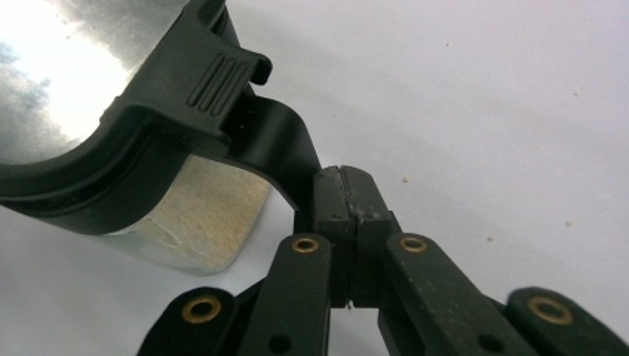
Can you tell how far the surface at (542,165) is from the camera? 14.0 centimetres
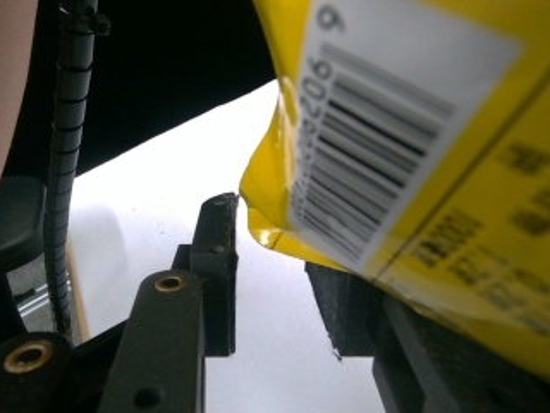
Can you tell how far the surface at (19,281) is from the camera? 121.2 centimetres
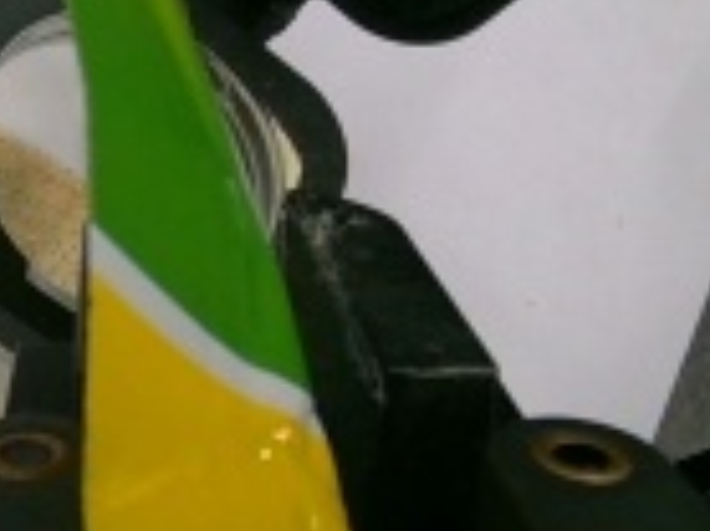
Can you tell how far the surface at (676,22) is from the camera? 42.6 centimetres
